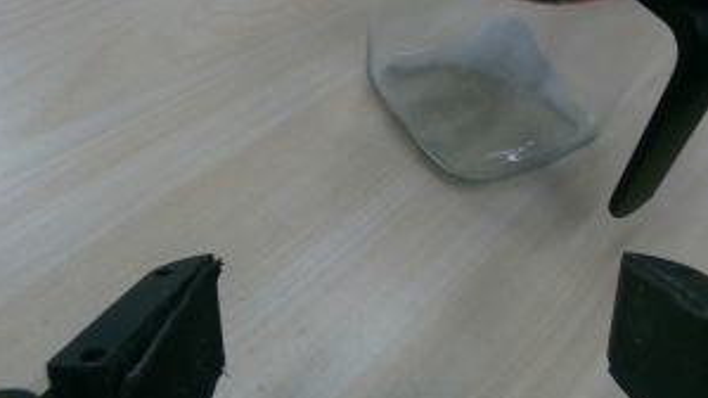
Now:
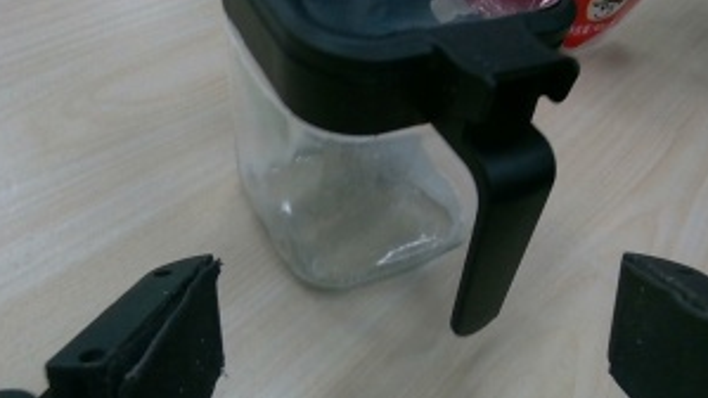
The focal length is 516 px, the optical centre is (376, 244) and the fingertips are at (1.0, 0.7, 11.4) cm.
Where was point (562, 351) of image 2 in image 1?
[700, 242]
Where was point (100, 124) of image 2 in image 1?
[221, 34]
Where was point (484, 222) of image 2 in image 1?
[682, 81]
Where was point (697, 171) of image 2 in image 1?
out of view
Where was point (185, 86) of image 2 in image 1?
out of view
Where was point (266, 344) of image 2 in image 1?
[417, 232]
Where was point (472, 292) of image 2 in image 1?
[645, 164]
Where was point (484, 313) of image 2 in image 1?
[641, 195]
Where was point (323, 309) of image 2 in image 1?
[466, 200]
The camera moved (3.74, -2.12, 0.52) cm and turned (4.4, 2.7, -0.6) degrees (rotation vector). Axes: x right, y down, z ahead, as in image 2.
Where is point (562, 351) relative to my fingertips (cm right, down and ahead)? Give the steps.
In image 1: (700, 242)
Lens distortion: small
Without the rotation = (700, 242) rotated by (-4.4, -2.7, 0.6) degrees = (668, 284)
Parallax in x = 668 - 562 = 106 px
Pixels from centre = 668 - 376 = 292 px
Depth = (focal length * move right - pixels from centre * move ahead) / parallax = (516 * 3.74 - 292 * 0.52) / 106 = (1929.84 - 151.84) / 106 = 1778 / 106 = 16.8 cm
Right of the camera = (x - centre x) * depth / focal length = (562 - 376) * 16.8 / 516 = 6.1 cm
Down from the camera = (y - centre y) * depth / focal length = (351 - 244) * 16.8 / 516 = 3.5 cm
Offset = (right, down, depth) - fingertips = (6.1, 3.5, 16.8) - (1.0, 0.7, 11.4) = (5.1, 2.8, 5.4) cm
If I closed now, would that point be between the fingertips? no
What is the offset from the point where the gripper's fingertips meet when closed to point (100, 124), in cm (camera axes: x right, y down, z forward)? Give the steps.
In image 1: (221, 34)
Lens distortion: small
Without the rotation = (221, 34) rotated by (-4.4, -2.7, 0.6) degrees = (201, 74)
Parallax in x = 201 - 100 = 101 px
Pixels from centre = 201 - 376 = -175 px
Depth = (focal length * move right - pixels from centre * move ahead) / parallax = (516 * 3.74 - (-175) * 0.52) / 101 = (1929.84 - (-91)) / 101 = 2020.84 / 101 = 20.0 cm
Right of the camera = (x - centre x) * depth / focal length = (100 - 376) * 20.0 / 516 = -10.7 cm
Down from the camera = (y - centre y) * depth / focal length = (124 - 244) * 20.0 / 516 = -4.7 cm
Offset = (right, down, depth) - fingertips = (-10.7, -4.7, 20.0) - (1.0, 0.7, 11.4) = (-11.7, -5.4, 8.6) cm
If I closed now, would that point be between the fingertips? no
